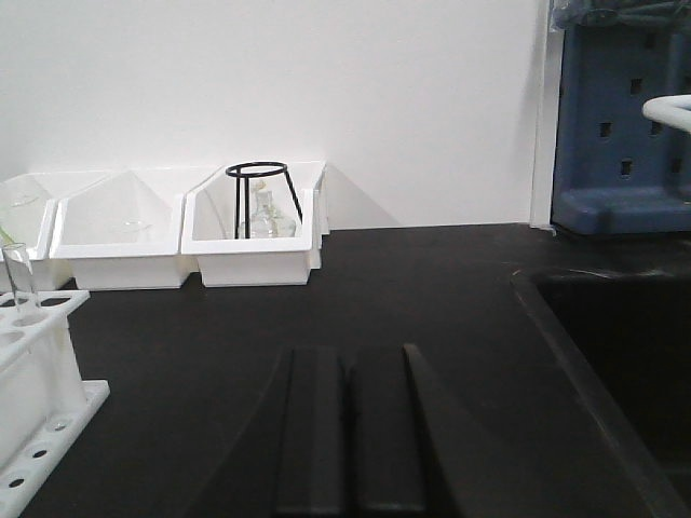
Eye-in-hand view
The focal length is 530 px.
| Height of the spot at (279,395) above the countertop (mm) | 209 |
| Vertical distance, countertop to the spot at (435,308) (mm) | 0 |
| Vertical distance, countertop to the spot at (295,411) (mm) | 210 |
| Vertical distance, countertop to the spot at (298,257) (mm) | 39 |
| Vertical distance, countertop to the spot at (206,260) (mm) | 39 |
